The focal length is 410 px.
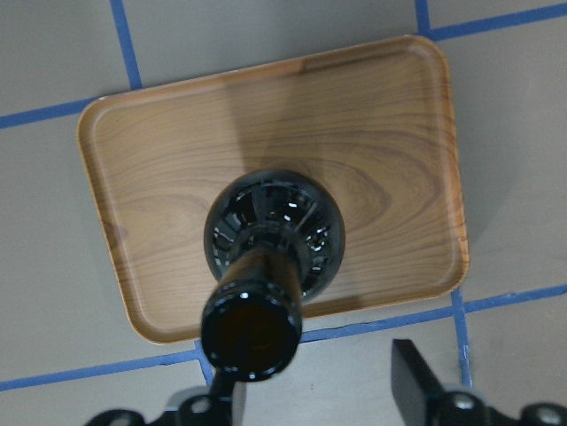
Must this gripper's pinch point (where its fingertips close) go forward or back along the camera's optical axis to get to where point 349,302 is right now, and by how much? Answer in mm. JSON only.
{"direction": "forward", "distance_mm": 214}

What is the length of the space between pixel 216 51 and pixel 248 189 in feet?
0.64

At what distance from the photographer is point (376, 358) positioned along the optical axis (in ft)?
1.28

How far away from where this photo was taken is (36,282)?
0.38 meters

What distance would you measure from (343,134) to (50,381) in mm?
364

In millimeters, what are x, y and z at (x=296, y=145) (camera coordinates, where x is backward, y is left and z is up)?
(-349, -8, 57)

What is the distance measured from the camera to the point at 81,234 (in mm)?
368

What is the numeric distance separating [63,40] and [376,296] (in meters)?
0.35

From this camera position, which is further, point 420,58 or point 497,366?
point 497,366

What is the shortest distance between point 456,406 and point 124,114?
32.8 centimetres

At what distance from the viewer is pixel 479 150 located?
1.159 feet

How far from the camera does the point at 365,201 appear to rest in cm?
35.8

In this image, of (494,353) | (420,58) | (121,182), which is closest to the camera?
(420,58)

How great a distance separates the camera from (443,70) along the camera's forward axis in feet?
1.10

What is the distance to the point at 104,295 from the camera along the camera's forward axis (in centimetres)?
37.9

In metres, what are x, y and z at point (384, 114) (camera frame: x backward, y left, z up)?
(-0.344, -0.081, 0.082)

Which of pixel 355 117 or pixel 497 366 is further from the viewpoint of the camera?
pixel 497 366

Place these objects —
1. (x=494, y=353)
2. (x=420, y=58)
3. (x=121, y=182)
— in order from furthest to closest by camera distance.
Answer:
(x=494, y=353) → (x=121, y=182) → (x=420, y=58)

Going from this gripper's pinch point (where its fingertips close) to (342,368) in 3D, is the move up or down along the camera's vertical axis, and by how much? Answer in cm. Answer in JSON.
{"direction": "down", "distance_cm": 9.1}

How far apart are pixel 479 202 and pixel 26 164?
1.311 feet

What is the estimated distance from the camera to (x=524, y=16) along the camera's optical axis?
0.33 meters

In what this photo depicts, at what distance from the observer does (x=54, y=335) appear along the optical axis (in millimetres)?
388

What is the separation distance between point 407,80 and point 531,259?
0.649 feet

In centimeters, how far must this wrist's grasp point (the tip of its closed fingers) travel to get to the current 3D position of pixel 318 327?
23.0

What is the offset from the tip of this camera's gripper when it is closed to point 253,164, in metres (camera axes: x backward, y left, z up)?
(-0.193, 0.041, 0.099)

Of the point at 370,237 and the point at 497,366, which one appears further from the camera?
the point at 497,366

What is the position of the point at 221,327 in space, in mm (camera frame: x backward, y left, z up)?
(-115, 19, -32)
